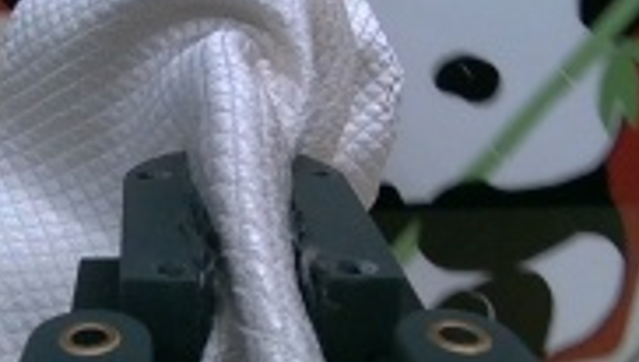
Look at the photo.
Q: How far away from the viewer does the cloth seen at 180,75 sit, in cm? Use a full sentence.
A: The image puts the cloth seen at 180,75 at a depth of 9.8 cm.
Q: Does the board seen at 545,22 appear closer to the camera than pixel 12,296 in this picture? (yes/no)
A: no
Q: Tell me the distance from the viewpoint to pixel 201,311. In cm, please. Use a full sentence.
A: From where the picture was taken, pixel 201,311 is about 7.6 cm away.
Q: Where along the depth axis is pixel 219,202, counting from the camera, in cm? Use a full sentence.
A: Looking through the camera, pixel 219,202 is about 8.5 cm away.
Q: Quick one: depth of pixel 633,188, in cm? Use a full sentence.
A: The range from the camera to pixel 633,188 is 27.2 cm.
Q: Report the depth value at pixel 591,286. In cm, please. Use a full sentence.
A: The z-distance from the camera to pixel 591,286 is 28.7 cm.
